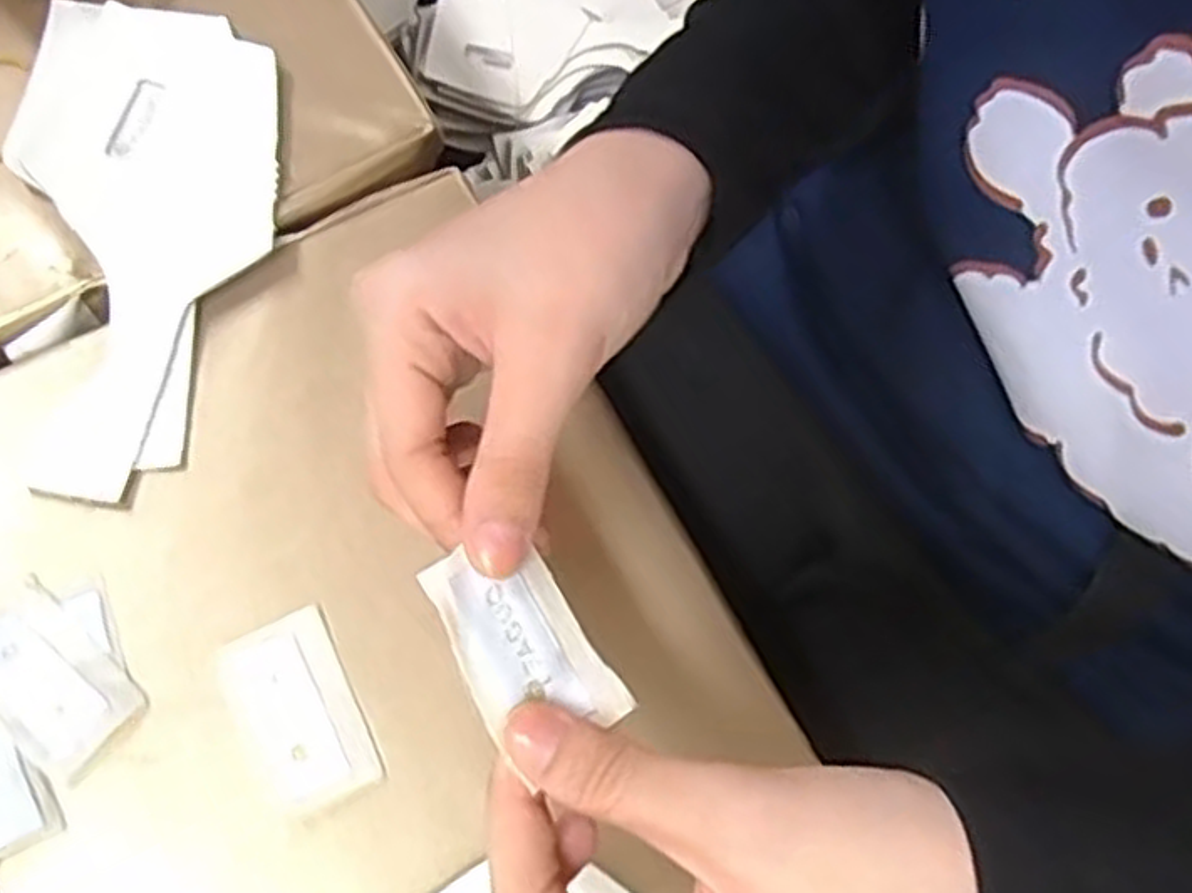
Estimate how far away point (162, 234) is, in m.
0.363
